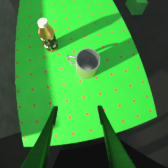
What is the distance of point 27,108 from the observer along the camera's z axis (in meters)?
0.412

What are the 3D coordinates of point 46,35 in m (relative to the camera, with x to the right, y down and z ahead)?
(-0.117, -0.146, 0.346)

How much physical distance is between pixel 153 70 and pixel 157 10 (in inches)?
39.58

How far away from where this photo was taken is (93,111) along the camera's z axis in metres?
0.423

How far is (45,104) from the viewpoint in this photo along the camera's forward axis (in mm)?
420

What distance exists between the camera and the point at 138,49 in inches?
49.05

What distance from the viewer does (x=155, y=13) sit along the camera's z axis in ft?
4.546

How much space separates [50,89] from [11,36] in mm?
804

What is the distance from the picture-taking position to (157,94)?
115.4cm

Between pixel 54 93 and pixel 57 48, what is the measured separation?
17.6cm

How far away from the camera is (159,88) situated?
45.96 inches

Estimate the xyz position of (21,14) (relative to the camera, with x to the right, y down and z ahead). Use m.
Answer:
(-0.318, -0.341, 0.493)

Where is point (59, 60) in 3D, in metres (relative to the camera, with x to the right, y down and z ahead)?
(-0.094, -0.087, 0.453)

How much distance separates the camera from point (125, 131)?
42.36 inches

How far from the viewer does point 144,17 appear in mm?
1351
